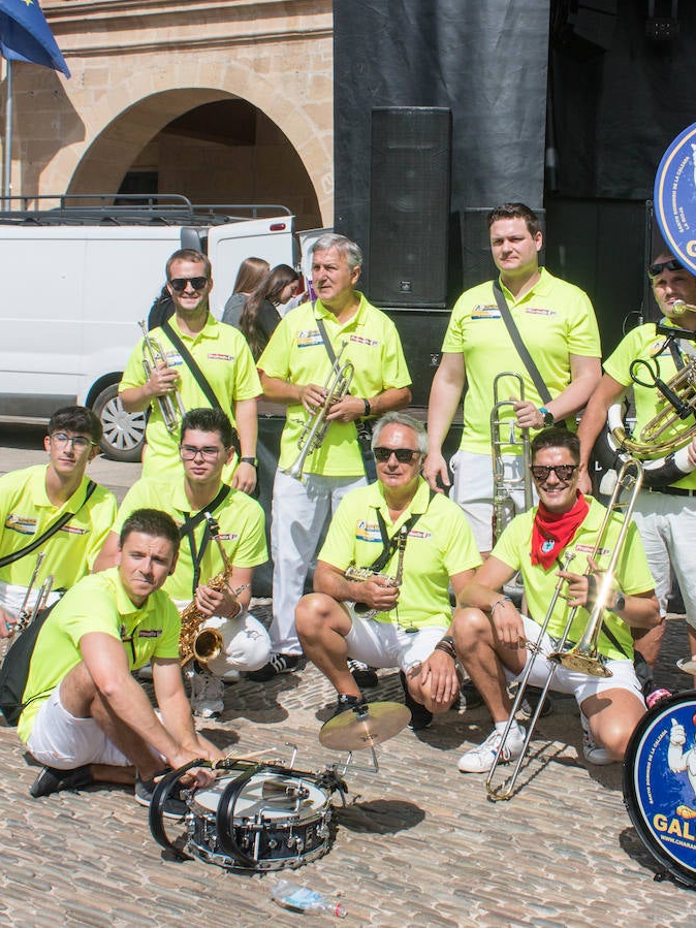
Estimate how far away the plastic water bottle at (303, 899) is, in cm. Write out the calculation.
Edge pixels: (270, 888), (346, 916)
Actual size ≈ 21.3 cm
Apparent size = √((346 − 270)² + (916 − 888)²) = 81 px
Focal length ≈ 1230 px
Depth = focal length × actual size ÷ apparent size = 1230 × 21.3 ÷ 81 = 323.4 cm
